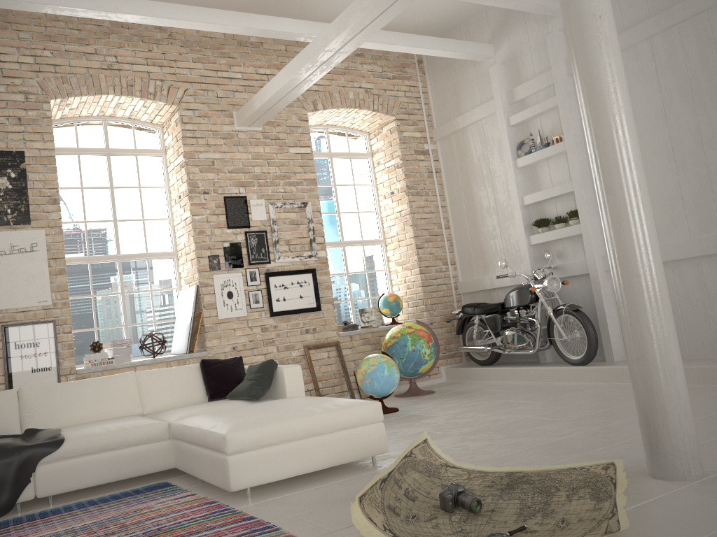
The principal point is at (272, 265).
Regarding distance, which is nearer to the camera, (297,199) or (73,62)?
(73,62)

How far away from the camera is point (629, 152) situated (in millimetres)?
3178

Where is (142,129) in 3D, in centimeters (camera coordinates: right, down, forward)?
(-163, -170, 782)

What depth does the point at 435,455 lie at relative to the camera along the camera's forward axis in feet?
12.2

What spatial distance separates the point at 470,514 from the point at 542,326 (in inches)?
192

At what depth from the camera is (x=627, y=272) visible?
10.4 feet

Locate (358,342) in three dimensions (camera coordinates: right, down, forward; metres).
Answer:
(1.09, 0.98, 7.93)

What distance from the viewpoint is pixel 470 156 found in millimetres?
8519

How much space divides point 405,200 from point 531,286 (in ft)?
7.12

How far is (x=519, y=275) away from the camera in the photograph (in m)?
7.22

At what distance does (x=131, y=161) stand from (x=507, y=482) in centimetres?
581

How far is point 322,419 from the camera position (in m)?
3.95

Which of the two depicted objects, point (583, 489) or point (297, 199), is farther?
point (297, 199)

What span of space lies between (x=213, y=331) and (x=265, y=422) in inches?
132

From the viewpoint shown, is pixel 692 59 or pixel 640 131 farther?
pixel 640 131

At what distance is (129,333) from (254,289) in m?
1.56

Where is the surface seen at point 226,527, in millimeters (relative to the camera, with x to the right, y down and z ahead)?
(-236, 1351, 3211)

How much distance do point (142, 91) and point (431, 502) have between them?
221 inches

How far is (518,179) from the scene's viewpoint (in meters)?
7.70

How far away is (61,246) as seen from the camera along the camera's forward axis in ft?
21.3

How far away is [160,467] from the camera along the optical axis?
4510mm

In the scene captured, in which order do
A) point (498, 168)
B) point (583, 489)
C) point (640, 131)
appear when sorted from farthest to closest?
point (498, 168)
point (640, 131)
point (583, 489)

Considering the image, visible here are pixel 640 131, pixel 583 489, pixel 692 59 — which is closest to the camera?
pixel 583 489
